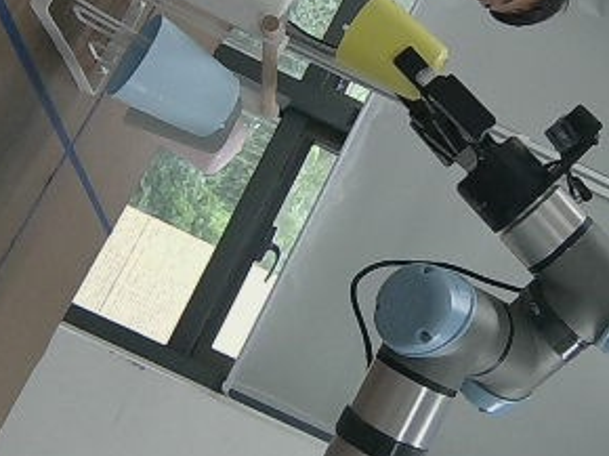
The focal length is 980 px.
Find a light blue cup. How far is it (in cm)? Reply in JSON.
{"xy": [166, 78], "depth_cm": 74.4}
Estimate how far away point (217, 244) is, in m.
2.821
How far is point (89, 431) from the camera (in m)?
2.303
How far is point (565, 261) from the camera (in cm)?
89.5
